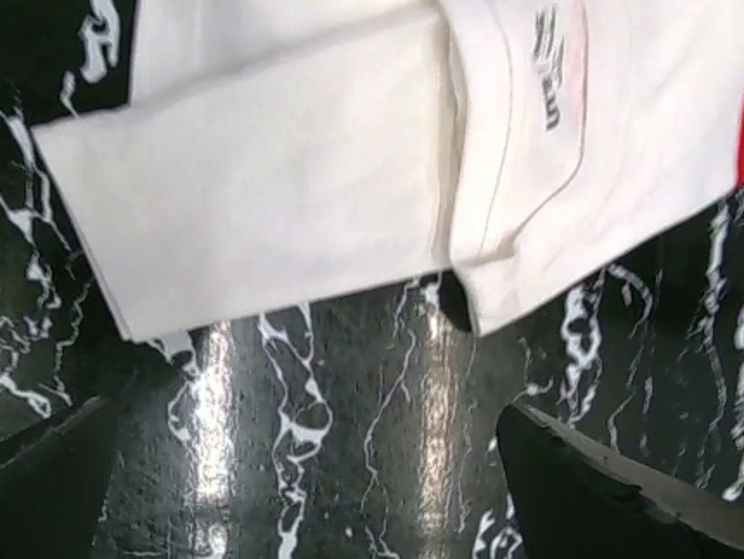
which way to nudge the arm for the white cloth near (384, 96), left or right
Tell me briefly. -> I'm going with right.
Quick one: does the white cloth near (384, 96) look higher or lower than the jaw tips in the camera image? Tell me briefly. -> The white cloth near (384, 96) is higher in the camera image.
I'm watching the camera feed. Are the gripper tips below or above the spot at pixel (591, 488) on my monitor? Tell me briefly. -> In the image, the gripper tips are above the spot at pixel (591, 488).
